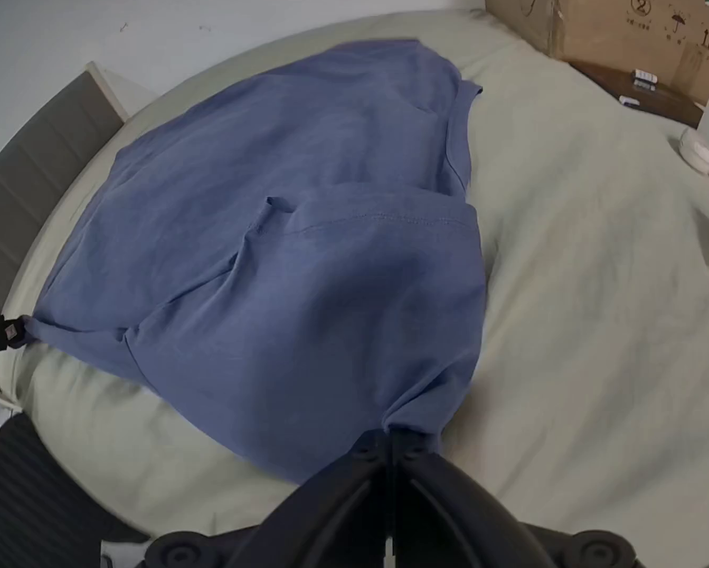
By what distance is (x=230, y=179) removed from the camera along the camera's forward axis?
9.80 inches

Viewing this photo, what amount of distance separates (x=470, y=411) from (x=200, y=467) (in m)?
0.146

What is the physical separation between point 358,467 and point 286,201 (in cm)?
17.4

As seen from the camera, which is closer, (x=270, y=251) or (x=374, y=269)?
(x=374, y=269)

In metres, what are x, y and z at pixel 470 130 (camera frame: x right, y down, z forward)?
(0.093, -0.130, 0.218)

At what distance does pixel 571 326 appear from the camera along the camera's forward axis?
120 millimetres

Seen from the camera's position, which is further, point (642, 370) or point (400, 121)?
point (400, 121)

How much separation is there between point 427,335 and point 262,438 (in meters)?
0.095

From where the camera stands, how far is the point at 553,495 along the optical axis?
0.281 feet

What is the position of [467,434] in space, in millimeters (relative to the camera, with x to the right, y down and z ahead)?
(48, 64, 111)

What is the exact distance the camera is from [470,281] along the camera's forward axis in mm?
135

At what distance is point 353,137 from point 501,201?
133 millimetres

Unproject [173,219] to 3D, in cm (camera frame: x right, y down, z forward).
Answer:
(-16.6, -6.1, 24.1)

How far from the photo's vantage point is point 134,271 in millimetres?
220

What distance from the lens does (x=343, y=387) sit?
0.437 ft

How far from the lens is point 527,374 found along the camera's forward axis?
0.380 ft

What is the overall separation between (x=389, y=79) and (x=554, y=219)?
0.797 feet

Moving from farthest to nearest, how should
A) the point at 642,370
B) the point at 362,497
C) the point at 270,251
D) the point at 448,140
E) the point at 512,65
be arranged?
the point at 512,65 > the point at 448,140 > the point at 270,251 > the point at 642,370 > the point at 362,497

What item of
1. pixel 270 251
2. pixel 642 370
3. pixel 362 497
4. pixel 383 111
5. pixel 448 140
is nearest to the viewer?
pixel 362 497

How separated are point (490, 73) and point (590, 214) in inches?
9.90

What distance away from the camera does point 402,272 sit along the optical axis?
5.66 inches

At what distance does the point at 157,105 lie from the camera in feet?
2.593

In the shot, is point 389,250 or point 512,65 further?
point 512,65
